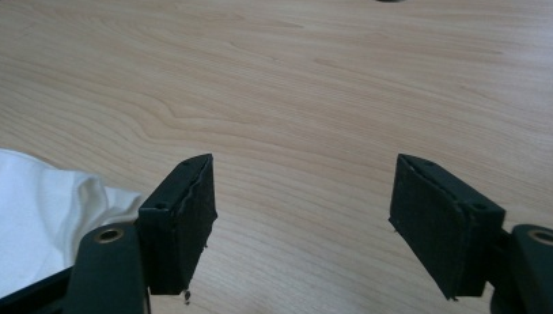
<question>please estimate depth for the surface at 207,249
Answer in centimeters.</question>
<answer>around 15.2cm</answer>
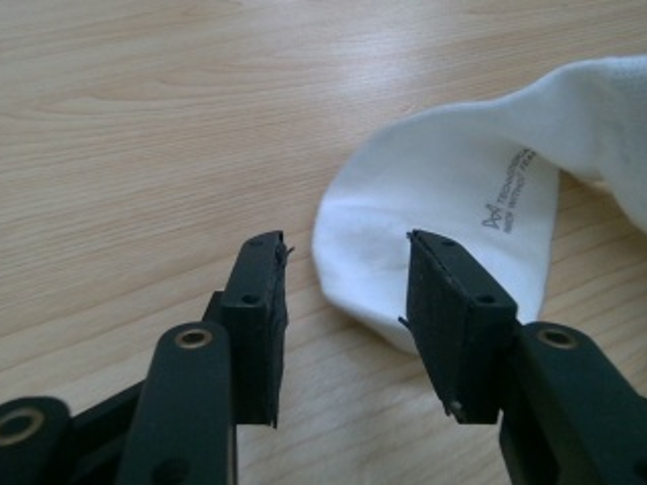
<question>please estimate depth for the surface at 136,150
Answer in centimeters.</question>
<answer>around 17.3cm</answer>
